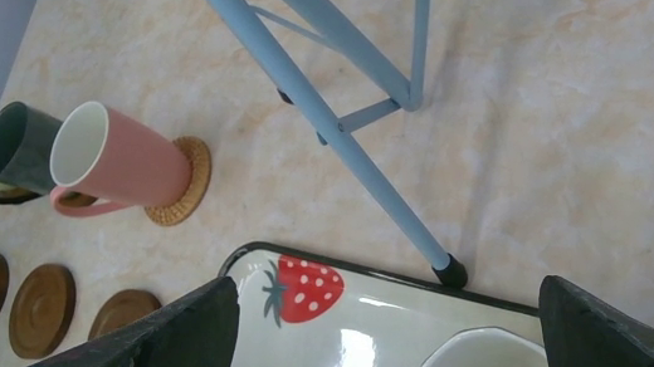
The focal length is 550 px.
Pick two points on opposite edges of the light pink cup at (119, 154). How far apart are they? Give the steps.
Physical span ≈ 9.3 cm
Edge pixels: (118, 112), (121, 208)
Span in pixels = √((121 - 118)² + (208 - 112)²) = 96 px
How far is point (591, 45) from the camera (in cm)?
39.5
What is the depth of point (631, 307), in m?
0.34
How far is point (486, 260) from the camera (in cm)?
38.9
